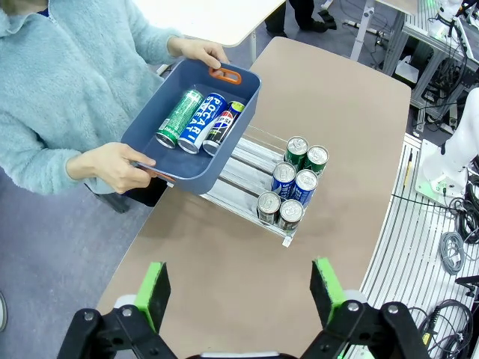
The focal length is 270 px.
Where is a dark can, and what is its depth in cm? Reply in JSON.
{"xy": [223, 123], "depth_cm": 56.4}
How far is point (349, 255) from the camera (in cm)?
64.7
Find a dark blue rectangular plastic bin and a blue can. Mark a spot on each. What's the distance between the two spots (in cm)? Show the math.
Dark blue rectangular plastic bin: at (195, 164), depth ~ 58.5 cm
Blue can: at (195, 132), depth ~ 56.2 cm
Offset in the image plane ~ 6.7 cm
Depth offset = 58.5 - 56.2 = 2.3 cm
Total distance = sqrt(offset in the image plane**2 + depth offset**2) = sqrt(6.7**2 + 2.3**2) = 7.1 cm
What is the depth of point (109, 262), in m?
1.553
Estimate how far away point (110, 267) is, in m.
1.540
